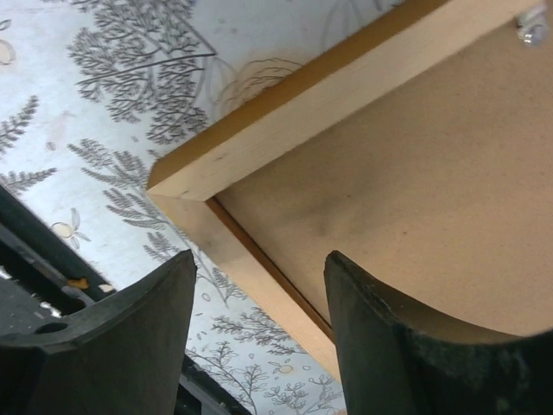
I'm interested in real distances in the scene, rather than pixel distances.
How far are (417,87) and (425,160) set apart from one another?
29 millimetres

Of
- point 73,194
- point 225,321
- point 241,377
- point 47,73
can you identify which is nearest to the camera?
point 47,73

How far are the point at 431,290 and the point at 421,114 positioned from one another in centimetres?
9.8

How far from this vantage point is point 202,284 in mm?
186

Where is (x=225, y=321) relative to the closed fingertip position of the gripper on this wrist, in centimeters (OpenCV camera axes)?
(-2.1, 4.3, 5.7)

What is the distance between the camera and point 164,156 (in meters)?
0.142

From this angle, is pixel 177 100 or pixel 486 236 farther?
pixel 486 236

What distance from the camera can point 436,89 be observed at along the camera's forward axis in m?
0.129

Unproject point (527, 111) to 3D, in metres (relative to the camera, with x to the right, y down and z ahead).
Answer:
(0.090, -0.035, 0.137)

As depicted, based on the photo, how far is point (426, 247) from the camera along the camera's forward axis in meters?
0.172

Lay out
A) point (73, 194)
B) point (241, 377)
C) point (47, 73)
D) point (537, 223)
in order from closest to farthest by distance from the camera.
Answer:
point (47, 73) < point (73, 194) < point (537, 223) < point (241, 377)

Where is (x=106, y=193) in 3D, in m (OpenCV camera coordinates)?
(-0.069, -0.006, 0.149)

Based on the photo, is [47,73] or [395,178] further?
[395,178]

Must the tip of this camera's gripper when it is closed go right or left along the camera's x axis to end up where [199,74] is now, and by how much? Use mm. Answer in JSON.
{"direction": "left", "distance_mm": 19}

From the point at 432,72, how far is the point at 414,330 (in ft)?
0.301

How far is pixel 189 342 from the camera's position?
21.4 centimetres

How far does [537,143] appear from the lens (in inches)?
5.76

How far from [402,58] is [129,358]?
0.108 metres

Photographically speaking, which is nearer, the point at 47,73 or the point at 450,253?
the point at 47,73

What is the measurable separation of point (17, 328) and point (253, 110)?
0.174m

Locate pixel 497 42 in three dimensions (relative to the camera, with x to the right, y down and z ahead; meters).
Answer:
(0.071, -0.053, 0.122)

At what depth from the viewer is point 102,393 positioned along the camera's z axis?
63mm

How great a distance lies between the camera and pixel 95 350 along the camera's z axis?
6.0cm

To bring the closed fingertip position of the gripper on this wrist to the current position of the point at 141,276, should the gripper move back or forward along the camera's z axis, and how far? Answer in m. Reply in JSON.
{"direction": "forward", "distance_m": 0.030}

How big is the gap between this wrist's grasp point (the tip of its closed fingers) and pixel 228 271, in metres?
0.016

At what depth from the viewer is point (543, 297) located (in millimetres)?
205

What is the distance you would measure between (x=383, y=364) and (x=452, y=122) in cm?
9.6
